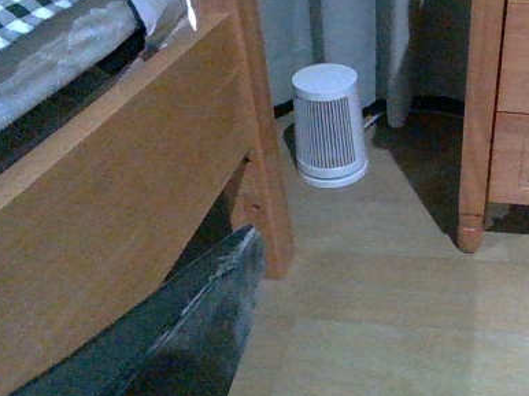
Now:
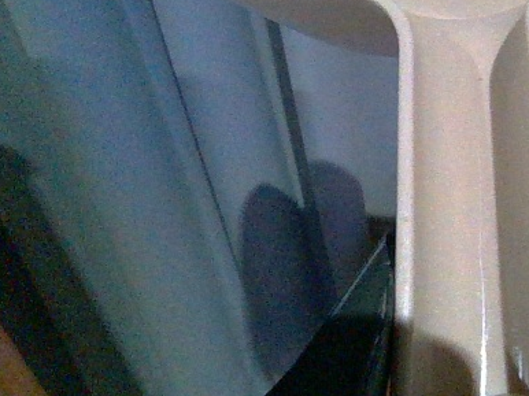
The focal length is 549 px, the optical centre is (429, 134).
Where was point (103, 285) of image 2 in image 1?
hidden
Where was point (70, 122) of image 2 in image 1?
out of view
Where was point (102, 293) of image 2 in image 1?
hidden
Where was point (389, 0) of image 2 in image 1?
out of view
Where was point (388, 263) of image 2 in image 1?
on the gripper
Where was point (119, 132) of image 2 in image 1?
out of view
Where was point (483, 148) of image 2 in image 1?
out of view
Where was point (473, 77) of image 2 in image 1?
out of view
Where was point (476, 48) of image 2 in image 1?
out of view
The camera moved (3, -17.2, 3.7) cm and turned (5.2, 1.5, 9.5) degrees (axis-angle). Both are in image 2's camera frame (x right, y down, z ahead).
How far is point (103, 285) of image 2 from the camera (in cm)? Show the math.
In image 1: hidden, so can't triangulate
Depth by eye ≈ 75.7 cm
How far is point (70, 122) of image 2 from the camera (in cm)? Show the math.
In image 1: out of view, so can't triangulate
Depth by eye ≈ 64.2 cm
